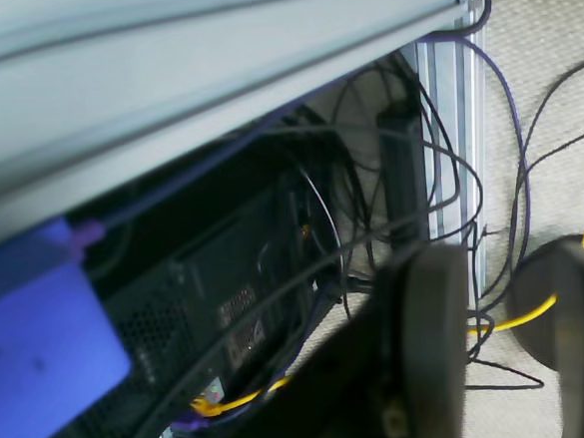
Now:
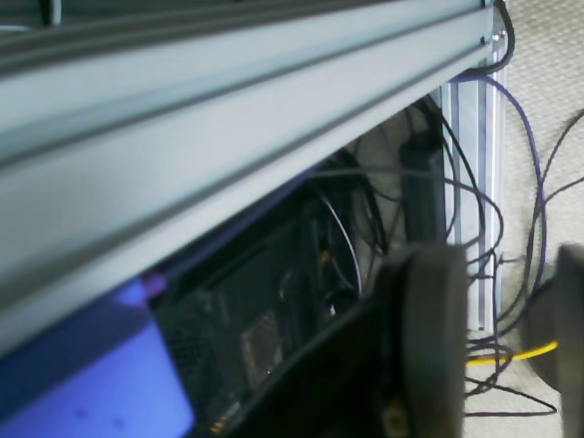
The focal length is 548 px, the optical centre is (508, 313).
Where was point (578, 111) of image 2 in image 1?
[559, 75]
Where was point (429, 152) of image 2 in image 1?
[408, 119]
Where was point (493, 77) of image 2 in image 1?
[470, 39]
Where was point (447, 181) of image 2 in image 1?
[426, 144]
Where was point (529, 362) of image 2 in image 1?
[515, 334]
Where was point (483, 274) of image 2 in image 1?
[466, 246]
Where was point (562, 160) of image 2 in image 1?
[544, 127]
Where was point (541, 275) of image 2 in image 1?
[526, 248]
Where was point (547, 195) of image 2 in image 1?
[530, 163]
